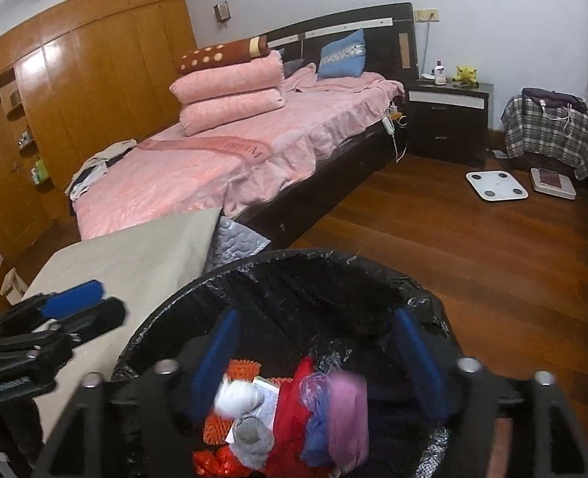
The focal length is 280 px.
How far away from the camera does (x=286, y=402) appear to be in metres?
0.290

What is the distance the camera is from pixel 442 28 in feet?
4.018

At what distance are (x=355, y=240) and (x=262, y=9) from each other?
8.036 feet

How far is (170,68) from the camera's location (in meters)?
2.825

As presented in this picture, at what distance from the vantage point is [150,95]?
9.136ft

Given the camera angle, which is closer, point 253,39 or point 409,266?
point 409,266

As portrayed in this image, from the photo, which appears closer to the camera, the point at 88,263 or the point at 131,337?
the point at 131,337

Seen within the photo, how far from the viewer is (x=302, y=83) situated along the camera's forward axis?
1.847 m

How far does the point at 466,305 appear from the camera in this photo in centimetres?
73.8

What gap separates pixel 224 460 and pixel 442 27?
214.3cm

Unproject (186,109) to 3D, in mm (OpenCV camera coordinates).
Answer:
(-609, -713, 1365)

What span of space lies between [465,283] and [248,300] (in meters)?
0.775

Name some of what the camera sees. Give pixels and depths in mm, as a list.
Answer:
- crinkled glossy plastic bag [316,286]: 324 mm

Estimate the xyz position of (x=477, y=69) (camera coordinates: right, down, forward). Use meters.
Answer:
(1.123, -1.076, 1.241)

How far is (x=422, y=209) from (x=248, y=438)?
3.831ft

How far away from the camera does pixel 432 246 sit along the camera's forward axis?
98.1cm

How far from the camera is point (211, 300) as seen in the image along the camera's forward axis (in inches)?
13.26

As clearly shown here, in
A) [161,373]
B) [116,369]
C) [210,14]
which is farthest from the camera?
[210,14]
